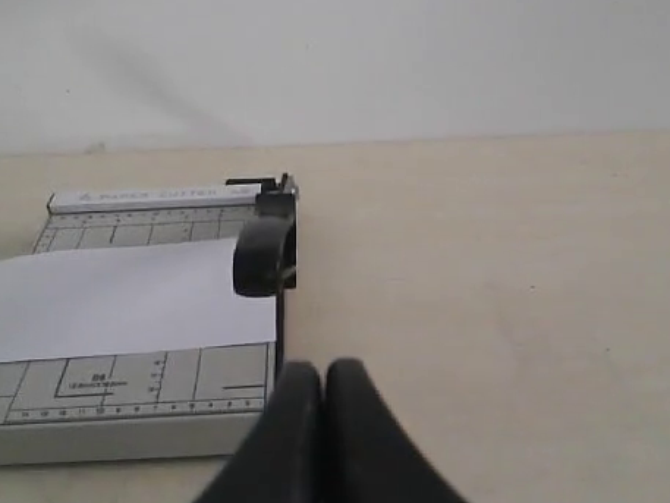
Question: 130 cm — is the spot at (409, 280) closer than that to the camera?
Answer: Yes.

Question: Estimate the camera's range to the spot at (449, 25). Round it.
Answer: 62 cm.

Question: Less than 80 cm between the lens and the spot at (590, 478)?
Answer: Yes.

